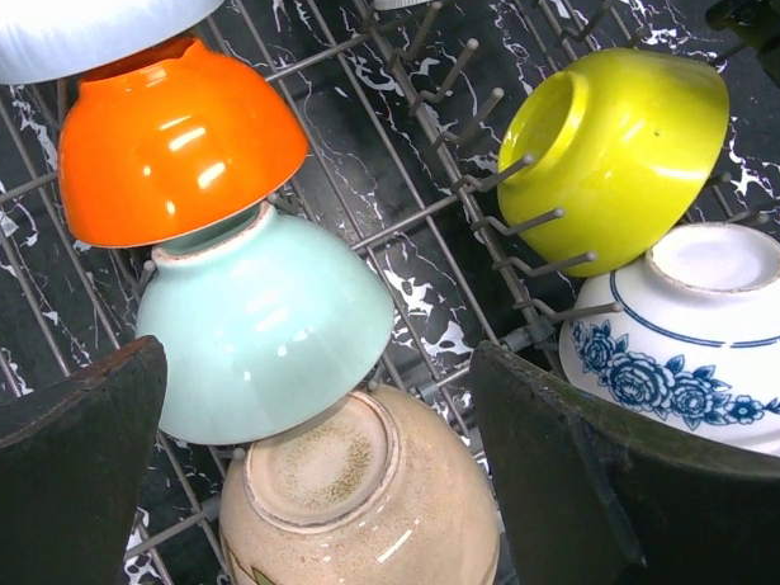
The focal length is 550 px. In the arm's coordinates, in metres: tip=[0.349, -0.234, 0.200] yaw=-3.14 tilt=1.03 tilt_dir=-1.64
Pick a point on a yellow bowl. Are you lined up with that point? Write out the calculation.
Yellow bowl: at (620, 122)
Spot straight below the gripper: (299, 356)
Gap right in the picture ~ 0.126 m
Gap up in the picture ~ 0.093 m
Picture right, in the arm's axes = (cos(yaw), sin(yaw)) = (cos(-3.14), sin(-3.14)) = (-1.000, -0.002)
Picture up, in the arm's axes = (-sin(yaw), cos(yaw)) = (0.002, -1.000)
Move = gap right * picture right + gap up * picture up = 0.126 * (-1.000, -0.002) + 0.093 * (0.002, -1.000) = (-0.126, -0.093) m
New position = tip + move = (0.349, -0.234) + (-0.126, -0.093) = (0.223, -0.327) m
Distance to move = sqrt((-0.126)**2 + (-0.093)**2) = 0.157 m
Lined up (within 0.02 m)? 0.157 >= 0.02, so no
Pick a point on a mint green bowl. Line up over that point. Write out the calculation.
Mint green bowl: at (265, 312)
Spot straight below the gripper: (299, 356)
Gap right in the picture ~ -0.013 m
Gap up in the picture ~ 0.016 m
Picture right, in the arm's axes = (cos(yaw), sin(yaw)) = (cos(-3.14), sin(-3.14)) = (-1.000, -0.002)
Picture up, in the arm's axes = (-sin(yaw), cos(yaw)) = (0.002, -1.000)
Move = gap right * picture right + gap up * picture up = -0.013 * (-1.000, -0.002) + 0.016 * (0.002, -1.000) = (0.013, -0.016) m
New position = tip + move = (0.349, -0.234) + (0.013, -0.016) = (0.362, -0.250) m
Distance to move = sqrt(0.013**2 + (-0.016)**2) = 0.021 m
Already lined up (within 0.02 m)? 0.021 >= 0.02, so no
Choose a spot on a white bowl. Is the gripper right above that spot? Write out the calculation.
White bowl: at (48, 27)
Spot straight below the gripper: (299, 356)
Gap right in the picture ~ -0.097 m
Gap up in the picture ~ 0.121 m
Picture right, in the arm's axes = (cos(yaw), sin(yaw)) = (cos(-3.14), sin(-3.14)) = (-1.000, -0.002)
Picture up, in the arm's axes = (-sin(yaw), cos(yaw)) = (0.002, -1.000)
Move = gap right * picture right + gap up * picture up = -0.097 * (-1.000, -0.002) + 0.121 * (0.002, -1.000) = (0.097, -0.121) m
New position = tip + move = (0.349, -0.234) + (0.097, -0.121) = (0.446, -0.355) m
Distance to move = sqrt(0.097**2 + (-0.121)**2) = 0.155 m
Lined up (within 0.02 m)? 0.155 >= 0.02, so no
